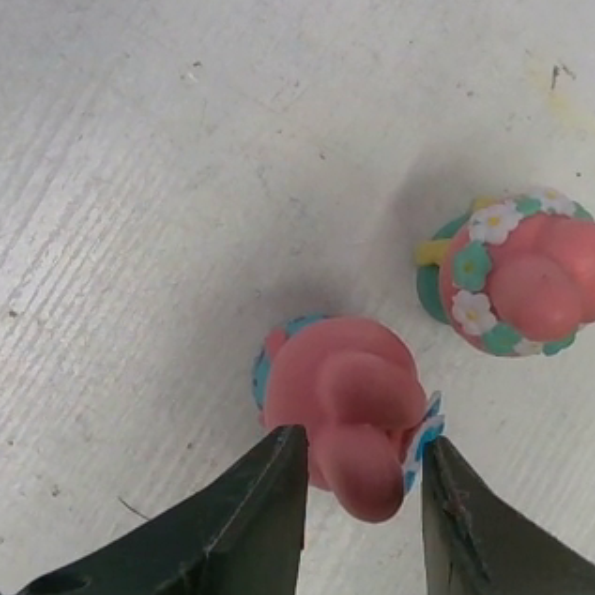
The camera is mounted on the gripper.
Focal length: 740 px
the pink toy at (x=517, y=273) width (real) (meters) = 0.042
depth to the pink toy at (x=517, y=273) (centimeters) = 16.8
